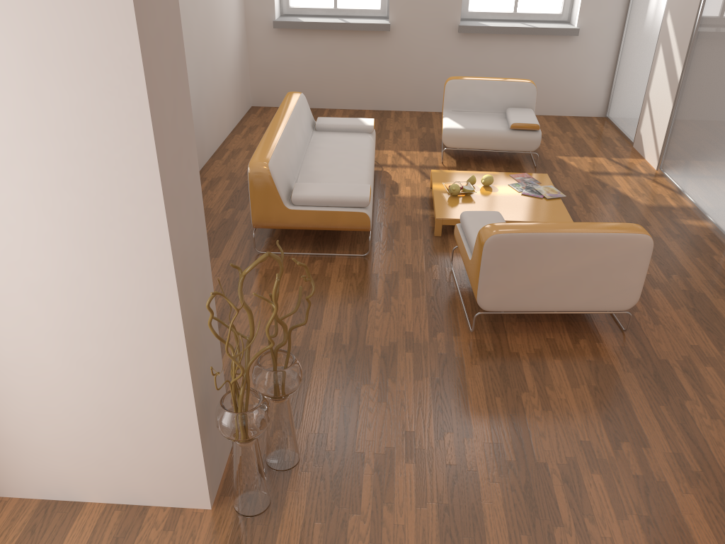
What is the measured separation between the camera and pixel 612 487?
2.64 meters

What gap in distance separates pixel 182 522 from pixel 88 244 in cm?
119

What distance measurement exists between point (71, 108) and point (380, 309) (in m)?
2.36

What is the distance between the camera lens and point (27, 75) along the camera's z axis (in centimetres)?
169

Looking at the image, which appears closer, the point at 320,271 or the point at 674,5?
the point at 320,271

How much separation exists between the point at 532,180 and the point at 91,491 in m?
4.07

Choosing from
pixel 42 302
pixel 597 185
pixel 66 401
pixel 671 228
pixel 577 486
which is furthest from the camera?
pixel 597 185

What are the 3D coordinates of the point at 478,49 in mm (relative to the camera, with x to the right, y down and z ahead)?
(1342, -2566, 7235)

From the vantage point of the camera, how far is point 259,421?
2241 millimetres

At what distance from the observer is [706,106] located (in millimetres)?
5088

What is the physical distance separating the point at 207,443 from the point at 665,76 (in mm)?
5432

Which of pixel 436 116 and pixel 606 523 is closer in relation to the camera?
pixel 606 523

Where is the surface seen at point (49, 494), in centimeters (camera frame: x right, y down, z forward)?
(-126, 90, 253)

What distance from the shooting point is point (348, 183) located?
461 centimetres

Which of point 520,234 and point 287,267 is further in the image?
point 287,267

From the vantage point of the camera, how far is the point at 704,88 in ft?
16.8

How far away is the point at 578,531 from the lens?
245 centimetres

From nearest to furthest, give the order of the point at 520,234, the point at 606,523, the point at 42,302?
the point at 42,302 < the point at 606,523 < the point at 520,234

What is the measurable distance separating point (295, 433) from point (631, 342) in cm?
202

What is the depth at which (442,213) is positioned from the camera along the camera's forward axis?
15.3ft

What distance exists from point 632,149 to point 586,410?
429 centimetres

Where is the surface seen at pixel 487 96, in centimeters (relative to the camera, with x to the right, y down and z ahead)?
(125, -175, 626)

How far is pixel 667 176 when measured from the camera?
5.74 meters
